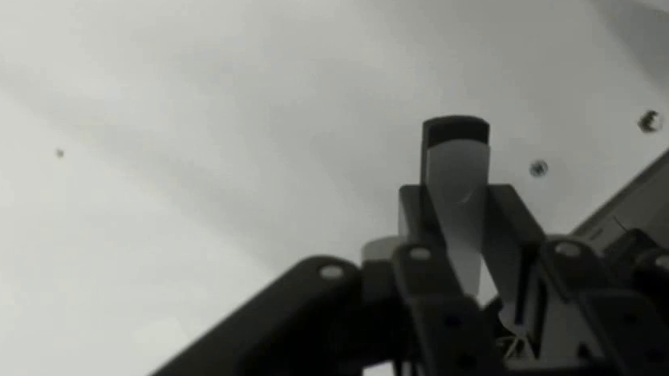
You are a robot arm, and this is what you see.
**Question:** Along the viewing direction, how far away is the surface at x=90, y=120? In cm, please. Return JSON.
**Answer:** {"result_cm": 22.7}

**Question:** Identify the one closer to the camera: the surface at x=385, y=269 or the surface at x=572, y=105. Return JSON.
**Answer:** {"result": "surface at x=385, y=269"}

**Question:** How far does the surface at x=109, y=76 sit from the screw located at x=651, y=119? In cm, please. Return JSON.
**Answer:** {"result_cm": 21.3}

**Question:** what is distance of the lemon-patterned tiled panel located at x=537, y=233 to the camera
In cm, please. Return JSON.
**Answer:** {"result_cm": null}

